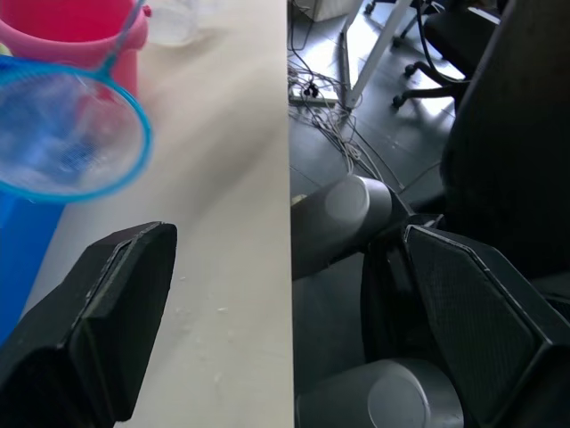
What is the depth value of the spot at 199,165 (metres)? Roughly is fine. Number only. 0.33
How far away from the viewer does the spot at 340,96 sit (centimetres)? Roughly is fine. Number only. 149
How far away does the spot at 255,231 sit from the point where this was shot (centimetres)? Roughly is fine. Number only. 31
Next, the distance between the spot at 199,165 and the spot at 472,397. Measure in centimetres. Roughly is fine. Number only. 29
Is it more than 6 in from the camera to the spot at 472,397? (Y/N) N
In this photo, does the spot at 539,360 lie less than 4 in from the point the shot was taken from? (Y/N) Y
